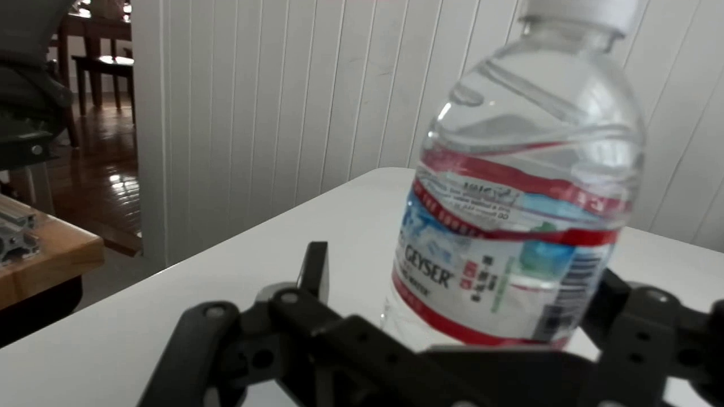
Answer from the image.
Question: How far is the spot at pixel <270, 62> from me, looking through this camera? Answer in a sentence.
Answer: The depth is 1.20 m.

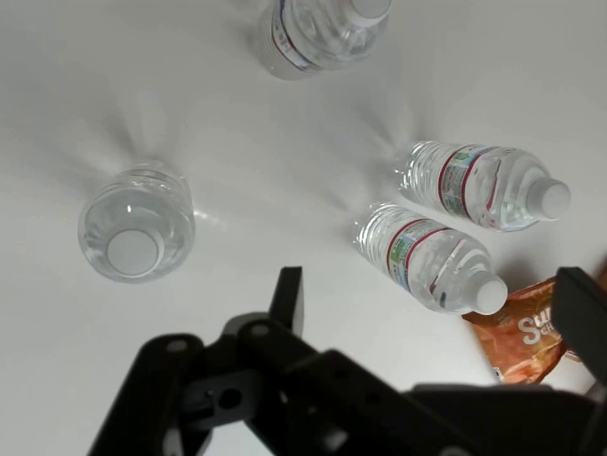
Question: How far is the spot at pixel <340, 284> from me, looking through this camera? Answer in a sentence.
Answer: The depth is 0.50 m.

